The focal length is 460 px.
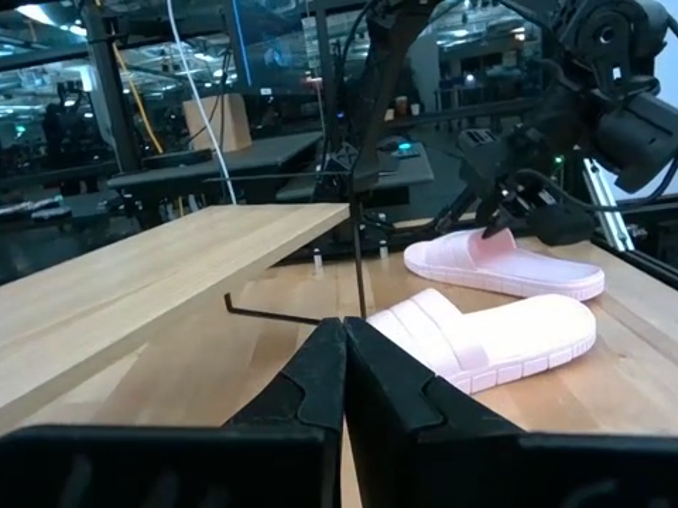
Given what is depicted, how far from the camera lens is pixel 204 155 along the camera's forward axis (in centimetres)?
115.4

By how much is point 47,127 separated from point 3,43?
24.83 inches

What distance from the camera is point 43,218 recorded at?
1848 millimetres

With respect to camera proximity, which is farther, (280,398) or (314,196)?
(314,196)

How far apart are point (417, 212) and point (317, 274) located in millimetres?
380

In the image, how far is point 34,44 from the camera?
3.047 m

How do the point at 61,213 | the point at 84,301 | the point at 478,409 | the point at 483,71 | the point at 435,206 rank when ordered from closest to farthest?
the point at 478,409
the point at 84,301
the point at 435,206
the point at 61,213
the point at 483,71

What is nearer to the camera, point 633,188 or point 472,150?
point 633,188

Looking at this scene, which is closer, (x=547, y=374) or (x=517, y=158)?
(x=547, y=374)

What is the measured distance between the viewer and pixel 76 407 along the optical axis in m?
0.432

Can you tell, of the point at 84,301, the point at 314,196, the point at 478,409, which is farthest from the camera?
the point at 314,196

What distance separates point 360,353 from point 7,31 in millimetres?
4061

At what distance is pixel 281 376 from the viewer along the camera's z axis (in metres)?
0.073

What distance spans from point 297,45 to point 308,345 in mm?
1177

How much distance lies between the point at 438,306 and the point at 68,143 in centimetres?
357.2

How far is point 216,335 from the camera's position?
556 mm

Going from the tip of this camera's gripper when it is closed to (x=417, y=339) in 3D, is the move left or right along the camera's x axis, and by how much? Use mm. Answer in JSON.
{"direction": "right", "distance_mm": 64}

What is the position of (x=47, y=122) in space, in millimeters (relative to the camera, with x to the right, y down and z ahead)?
(-2132, -967, 3159)

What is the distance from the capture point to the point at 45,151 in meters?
3.189

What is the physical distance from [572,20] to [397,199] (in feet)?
1.956

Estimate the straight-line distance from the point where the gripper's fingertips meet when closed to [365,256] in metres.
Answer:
0.659

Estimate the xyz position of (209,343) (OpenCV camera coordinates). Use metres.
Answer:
(-0.155, 0.107, 0.533)

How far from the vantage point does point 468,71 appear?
9.363ft

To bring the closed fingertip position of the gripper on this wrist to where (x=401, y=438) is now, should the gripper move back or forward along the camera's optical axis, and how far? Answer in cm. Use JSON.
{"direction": "back", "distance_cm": 4.8}

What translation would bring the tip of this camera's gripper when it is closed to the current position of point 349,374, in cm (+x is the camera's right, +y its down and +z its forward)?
(0.1, 0.2, -2.4)

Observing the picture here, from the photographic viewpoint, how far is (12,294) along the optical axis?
327 mm

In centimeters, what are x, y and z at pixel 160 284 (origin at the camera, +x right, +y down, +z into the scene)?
(-12.6, 2.1, 31.2)
